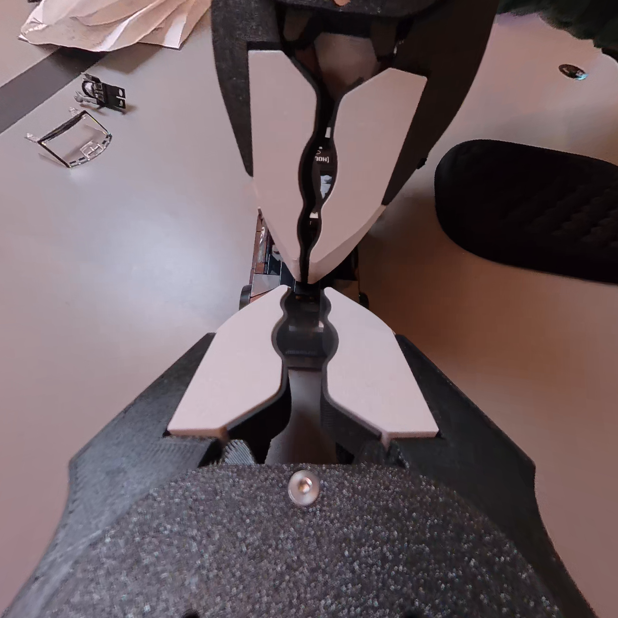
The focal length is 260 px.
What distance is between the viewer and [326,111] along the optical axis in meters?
0.105

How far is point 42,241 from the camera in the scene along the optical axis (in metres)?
0.185

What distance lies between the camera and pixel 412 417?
66mm

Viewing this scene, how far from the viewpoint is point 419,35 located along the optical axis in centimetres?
8.0

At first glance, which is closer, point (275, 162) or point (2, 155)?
point (275, 162)

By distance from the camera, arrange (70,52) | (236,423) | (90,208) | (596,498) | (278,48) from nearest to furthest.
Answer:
(236,423) < (278,48) < (596,498) < (90,208) < (70,52)

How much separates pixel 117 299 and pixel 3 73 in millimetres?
294

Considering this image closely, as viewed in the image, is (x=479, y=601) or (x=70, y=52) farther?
(x=70, y=52)

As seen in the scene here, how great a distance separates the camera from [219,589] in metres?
0.038

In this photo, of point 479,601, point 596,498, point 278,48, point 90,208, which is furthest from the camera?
point 90,208

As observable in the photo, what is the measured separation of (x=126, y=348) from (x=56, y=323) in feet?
0.159

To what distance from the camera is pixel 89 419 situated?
14.4cm

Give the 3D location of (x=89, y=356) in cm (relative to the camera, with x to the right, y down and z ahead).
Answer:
(-13.3, 2.9, 15.7)

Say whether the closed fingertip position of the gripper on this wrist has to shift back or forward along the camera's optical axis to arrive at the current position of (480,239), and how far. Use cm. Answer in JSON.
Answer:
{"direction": "forward", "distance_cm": 5.6}

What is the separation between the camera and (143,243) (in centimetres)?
19.1

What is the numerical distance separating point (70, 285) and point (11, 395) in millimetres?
71

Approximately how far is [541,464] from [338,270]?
16.5cm

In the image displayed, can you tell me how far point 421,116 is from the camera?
3.56 inches

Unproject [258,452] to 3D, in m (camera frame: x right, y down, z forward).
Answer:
(-0.027, 0.078, 0.140)

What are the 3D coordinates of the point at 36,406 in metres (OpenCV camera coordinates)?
(-0.152, 0.054, 0.145)

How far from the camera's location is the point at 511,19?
1.268 ft

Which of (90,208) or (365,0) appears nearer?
(365,0)

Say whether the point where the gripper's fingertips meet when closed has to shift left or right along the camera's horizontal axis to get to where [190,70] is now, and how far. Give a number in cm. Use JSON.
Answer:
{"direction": "left", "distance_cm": 12.6}

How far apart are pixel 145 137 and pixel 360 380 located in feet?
0.941

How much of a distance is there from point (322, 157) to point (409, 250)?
9.6 centimetres

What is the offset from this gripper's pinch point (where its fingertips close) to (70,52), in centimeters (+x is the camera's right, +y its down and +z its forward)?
(-25.2, -26.3, 13.2)

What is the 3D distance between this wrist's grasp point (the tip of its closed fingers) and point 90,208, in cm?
18.8
